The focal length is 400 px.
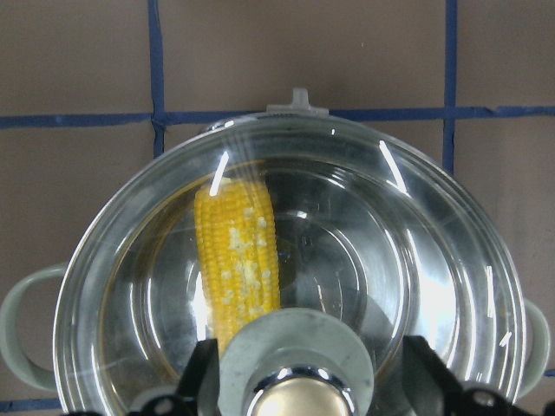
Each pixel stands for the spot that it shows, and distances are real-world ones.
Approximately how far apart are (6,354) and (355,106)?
289 millimetres

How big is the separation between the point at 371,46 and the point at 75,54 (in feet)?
0.771

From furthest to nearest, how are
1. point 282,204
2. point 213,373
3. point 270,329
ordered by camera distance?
point 282,204 → point 270,329 → point 213,373

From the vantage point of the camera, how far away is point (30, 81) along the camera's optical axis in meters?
0.315

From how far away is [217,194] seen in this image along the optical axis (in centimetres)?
24.5

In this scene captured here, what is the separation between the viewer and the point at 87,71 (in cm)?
31.7

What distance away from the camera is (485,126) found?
340 mm

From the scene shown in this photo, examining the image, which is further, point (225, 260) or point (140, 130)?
point (140, 130)

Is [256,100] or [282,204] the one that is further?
[256,100]

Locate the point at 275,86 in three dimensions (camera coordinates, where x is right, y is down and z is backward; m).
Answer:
(-0.003, -0.099, -0.327)

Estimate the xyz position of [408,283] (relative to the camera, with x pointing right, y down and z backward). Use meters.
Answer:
(0.094, 0.055, -0.293)

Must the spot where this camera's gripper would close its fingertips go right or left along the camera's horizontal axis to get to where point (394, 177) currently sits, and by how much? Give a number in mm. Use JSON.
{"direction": "right", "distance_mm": 50}

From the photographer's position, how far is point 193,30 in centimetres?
31.8

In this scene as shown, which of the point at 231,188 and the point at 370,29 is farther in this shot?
the point at 370,29

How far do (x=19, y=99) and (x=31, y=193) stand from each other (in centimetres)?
7.5

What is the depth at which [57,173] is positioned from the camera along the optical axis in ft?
1.062

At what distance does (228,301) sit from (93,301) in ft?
0.253

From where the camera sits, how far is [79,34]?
314 mm

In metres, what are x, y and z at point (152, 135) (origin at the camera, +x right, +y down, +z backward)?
(-0.102, -0.058, -0.325)

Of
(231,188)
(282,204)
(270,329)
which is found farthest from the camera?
(282,204)

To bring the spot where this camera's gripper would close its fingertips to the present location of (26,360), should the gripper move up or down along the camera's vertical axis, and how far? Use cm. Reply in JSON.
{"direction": "down", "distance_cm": 2.6}

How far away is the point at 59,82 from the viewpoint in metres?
0.317

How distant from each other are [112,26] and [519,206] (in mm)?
368

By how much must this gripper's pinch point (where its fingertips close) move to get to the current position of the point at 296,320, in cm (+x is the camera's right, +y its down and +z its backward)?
(-0.4, -0.9, -1.4)

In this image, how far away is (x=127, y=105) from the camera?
0.321 m

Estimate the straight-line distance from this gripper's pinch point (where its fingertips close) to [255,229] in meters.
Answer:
0.102

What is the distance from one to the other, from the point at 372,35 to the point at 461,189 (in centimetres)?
17.8
